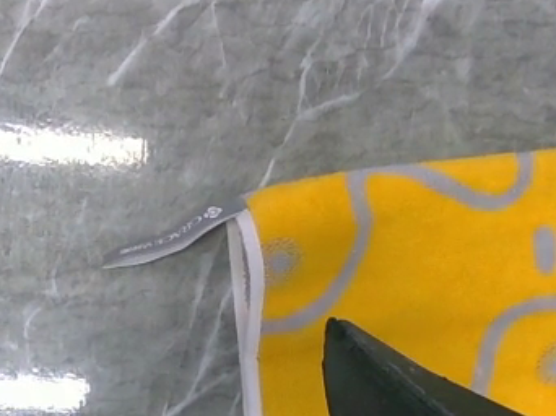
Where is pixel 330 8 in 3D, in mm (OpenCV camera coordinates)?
(22, -86, 290)

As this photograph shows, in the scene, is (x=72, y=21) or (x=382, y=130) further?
(x=382, y=130)

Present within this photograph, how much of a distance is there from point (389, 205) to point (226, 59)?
0.095 meters

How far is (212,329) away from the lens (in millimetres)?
280

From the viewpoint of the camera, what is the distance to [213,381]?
28.1cm

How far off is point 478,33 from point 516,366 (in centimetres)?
14.9

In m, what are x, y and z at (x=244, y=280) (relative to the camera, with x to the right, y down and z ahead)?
(-0.015, 0.032, 0.280)

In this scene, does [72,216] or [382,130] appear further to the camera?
[382,130]

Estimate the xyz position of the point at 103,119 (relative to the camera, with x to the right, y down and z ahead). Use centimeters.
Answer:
(-7.5, -3.8, 27.1)

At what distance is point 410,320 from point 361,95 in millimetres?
102

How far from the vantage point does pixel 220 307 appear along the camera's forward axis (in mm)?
281

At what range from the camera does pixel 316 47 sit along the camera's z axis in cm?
28.9

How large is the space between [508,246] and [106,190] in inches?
7.02

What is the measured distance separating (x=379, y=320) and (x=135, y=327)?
107mm

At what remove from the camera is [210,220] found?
0.917 ft

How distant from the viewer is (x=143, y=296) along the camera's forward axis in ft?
0.900

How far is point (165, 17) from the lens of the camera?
276 millimetres

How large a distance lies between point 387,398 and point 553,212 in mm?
223

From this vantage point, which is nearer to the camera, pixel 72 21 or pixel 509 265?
pixel 72 21

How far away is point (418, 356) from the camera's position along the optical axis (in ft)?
0.951

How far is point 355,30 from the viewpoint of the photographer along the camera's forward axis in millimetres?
292
